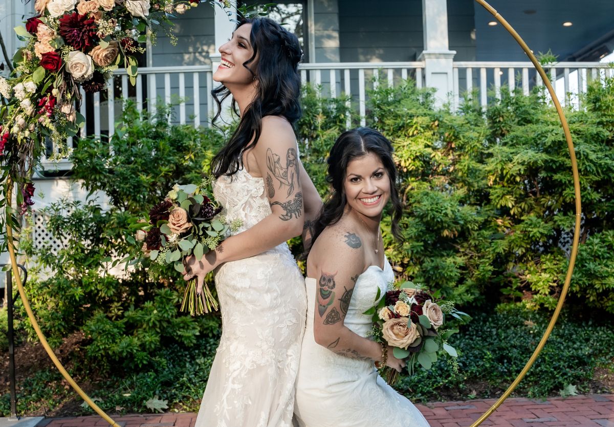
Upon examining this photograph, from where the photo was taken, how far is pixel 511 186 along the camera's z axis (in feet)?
25.2

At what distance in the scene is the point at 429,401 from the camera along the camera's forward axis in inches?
227

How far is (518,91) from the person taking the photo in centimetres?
808

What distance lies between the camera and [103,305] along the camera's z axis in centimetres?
666

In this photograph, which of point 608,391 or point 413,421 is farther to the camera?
point 608,391

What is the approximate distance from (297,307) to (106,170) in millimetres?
4290

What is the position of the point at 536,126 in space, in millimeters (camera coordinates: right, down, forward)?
(2758, -1046, 7496)

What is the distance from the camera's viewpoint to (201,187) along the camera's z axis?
299 centimetres

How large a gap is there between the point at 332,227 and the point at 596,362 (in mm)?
5007

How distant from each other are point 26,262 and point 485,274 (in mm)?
5267

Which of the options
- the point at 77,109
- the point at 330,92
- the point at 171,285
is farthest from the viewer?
the point at 330,92

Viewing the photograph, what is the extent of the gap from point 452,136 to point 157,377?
434 cm

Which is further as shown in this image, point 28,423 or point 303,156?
point 303,156

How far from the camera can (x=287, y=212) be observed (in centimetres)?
264

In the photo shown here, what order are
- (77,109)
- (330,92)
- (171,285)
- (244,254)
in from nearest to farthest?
(244,254) < (77,109) < (171,285) < (330,92)

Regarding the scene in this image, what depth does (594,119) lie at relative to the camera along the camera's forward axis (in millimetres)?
7441

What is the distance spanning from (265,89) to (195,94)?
652 centimetres

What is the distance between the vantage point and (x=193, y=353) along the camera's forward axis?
257 inches

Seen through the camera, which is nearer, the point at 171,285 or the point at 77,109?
the point at 77,109

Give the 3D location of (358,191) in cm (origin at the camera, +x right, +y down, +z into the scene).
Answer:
(23, -10, 276)

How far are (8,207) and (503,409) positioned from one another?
4.38 metres

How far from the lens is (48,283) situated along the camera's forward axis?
21.0 ft

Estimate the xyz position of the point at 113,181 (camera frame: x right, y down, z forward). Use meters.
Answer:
(-2.00, -0.33, 6.46)
